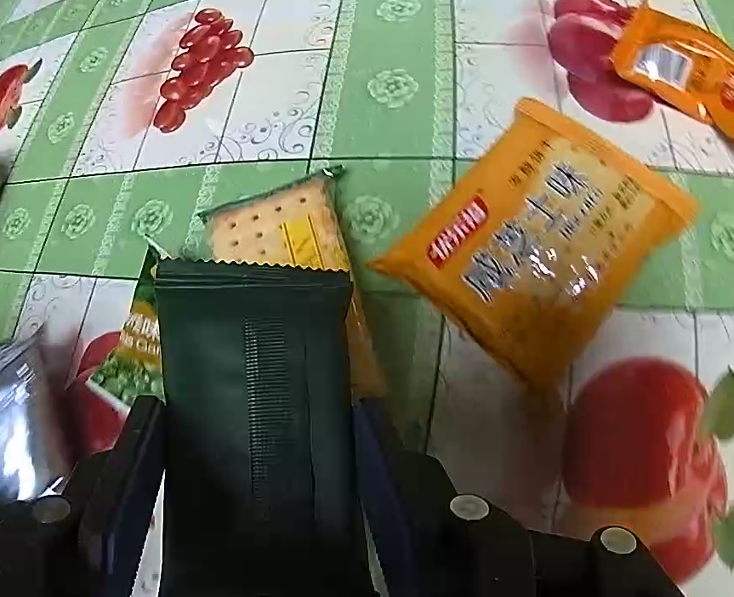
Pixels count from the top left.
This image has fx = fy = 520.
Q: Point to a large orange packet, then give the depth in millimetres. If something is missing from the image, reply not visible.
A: (540, 243), 166 mm
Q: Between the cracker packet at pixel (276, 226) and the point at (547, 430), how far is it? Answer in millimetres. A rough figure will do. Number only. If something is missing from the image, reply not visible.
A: 118
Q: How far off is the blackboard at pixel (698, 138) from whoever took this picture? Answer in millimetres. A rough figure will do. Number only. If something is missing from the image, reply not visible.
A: not visible
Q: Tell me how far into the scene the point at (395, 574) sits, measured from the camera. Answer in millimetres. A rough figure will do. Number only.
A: 80
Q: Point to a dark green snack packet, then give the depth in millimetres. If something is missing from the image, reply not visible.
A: (259, 447), 111 mm
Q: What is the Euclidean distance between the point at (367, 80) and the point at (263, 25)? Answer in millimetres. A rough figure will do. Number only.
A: 80
